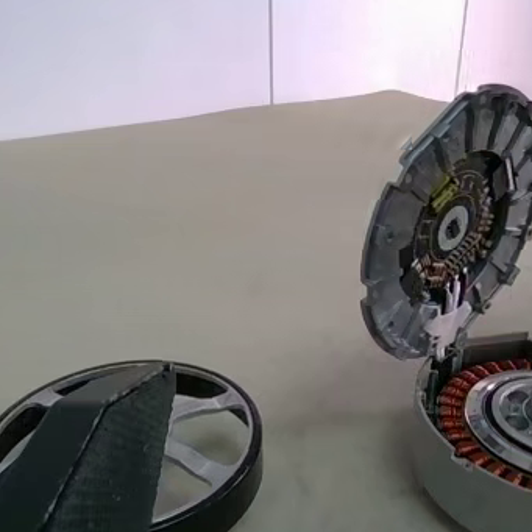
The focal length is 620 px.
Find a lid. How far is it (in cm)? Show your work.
Location: (448, 231)
Opposite edges: (402, 357), (502, 87)
Apparent size = sqrt((502 - 402)**2 + (357 - 87)**2) = 288 px
True size ~ 9.0 cm
Depth = focal length * true size / apparent size = 620 * 9.0 / 288 = 19.4 cm
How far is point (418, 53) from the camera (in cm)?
90.5
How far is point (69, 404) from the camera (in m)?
0.077
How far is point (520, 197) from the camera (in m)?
0.205
